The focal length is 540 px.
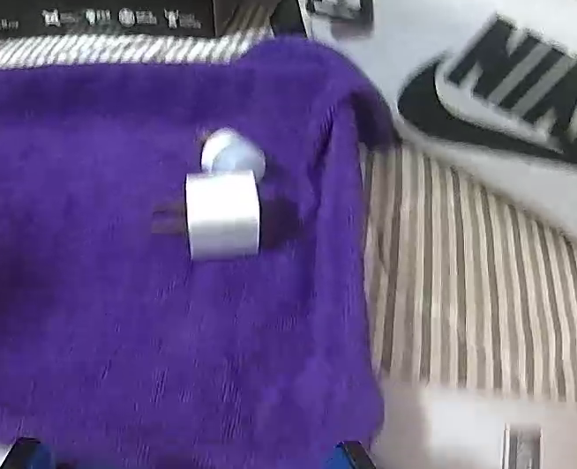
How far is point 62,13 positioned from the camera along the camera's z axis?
364 mm

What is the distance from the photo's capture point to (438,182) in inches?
10.99

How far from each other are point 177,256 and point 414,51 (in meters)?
0.148

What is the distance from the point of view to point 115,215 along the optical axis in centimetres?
24.2

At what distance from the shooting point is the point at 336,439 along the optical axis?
14.2cm

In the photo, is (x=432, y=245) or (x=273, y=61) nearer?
(x=432, y=245)

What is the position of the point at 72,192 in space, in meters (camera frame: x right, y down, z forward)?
(-0.105, -0.023, 0.253)

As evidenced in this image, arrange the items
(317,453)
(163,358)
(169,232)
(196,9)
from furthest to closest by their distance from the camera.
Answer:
(196,9) > (169,232) > (163,358) > (317,453)

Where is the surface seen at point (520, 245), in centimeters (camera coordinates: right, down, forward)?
(11.6, 0.2, 25.4)

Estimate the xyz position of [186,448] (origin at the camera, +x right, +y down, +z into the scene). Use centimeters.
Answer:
(-2.7, 5.9, 13.9)

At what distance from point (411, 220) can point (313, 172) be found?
0.052 m

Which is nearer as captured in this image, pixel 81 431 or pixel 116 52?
pixel 81 431

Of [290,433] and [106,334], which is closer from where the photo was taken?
[290,433]

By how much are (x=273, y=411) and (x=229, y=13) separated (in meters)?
0.319

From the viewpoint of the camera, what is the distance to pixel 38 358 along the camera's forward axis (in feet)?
0.621

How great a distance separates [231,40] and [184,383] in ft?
0.891

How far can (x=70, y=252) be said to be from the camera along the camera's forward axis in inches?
8.91

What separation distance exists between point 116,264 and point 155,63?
0.119 metres

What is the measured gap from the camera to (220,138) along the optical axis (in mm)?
249

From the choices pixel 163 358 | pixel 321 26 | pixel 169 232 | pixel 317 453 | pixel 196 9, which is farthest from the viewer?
pixel 196 9

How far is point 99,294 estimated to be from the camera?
8.36 inches

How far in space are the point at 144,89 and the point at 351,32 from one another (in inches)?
4.47

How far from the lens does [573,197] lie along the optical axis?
0.232 metres
